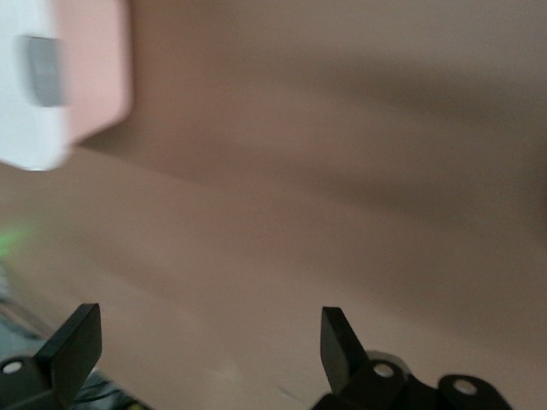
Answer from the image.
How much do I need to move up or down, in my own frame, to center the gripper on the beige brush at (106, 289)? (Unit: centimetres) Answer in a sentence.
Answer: I can't answer that: there isn't a beige brush in the photo.
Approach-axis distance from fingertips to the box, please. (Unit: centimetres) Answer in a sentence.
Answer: That'd be 21.7 cm.
